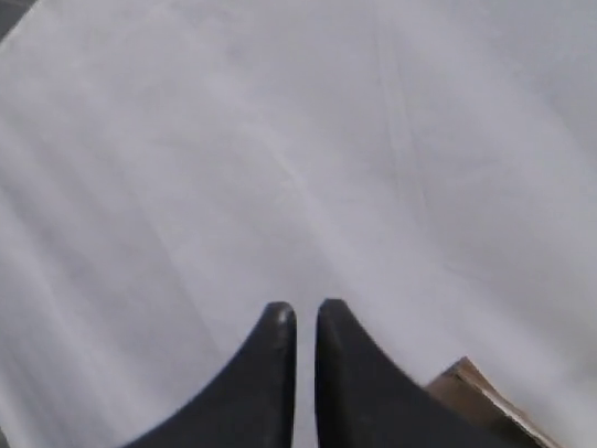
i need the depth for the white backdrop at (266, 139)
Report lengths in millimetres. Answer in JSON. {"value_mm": 713}
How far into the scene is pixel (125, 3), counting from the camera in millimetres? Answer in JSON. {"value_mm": 747}
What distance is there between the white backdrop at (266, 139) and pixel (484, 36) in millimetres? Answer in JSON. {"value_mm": 289}
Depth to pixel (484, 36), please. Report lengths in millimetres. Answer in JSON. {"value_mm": 636}
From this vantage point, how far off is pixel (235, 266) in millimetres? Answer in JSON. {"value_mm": 742}
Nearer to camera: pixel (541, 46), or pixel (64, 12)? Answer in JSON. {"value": "pixel (541, 46)"}
